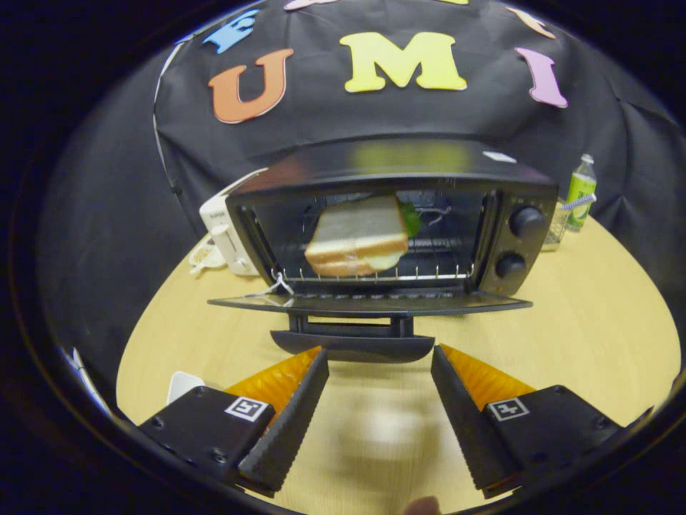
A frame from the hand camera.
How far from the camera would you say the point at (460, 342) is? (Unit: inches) 8.9 inches
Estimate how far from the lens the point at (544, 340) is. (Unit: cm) 18.5 centimetres
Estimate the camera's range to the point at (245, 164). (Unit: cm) 72.1 centimetres
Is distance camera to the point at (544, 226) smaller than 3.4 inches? no
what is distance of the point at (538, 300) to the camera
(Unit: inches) 9.3 inches
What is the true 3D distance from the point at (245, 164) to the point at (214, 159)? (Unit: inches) 6.0 inches
